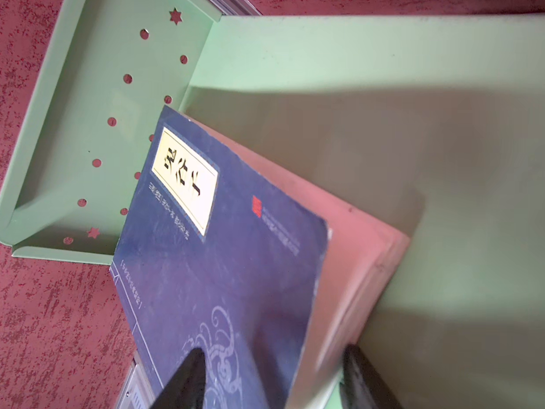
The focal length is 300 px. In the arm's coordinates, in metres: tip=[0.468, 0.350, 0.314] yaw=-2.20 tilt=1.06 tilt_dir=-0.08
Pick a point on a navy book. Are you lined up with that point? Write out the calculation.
Navy book: at (220, 253)
Spot straight below the gripper: (271, 368)
Offset right in the image ≈ -0.030 m
Offset up in the image ≈ 0.038 m
Image right, in the arm's axes = (cos(yaw), sin(yaw)) = (cos(-2.20), sin(-2.20)) = (-0.589, -0.808)
Image up, in the arm's axes = (-sin(yaw), cos(yaw)) = (0.808, -0.589)
Move = offset right × image right + offset up × image up = -0.030 × (-0.589, -0.808) + 0.038 × (0.808, -0.589) = (0.048, 0.002) m
Goal = tip + move = (0.468, 0.350) + (0.048, 0.002) = (0.516, 0.352) m
Length of the move = √(0.048² + 0.002²) = 0.048 m
Lined up (within 0.02 m)? 0.048 ≥ 0.02, so no
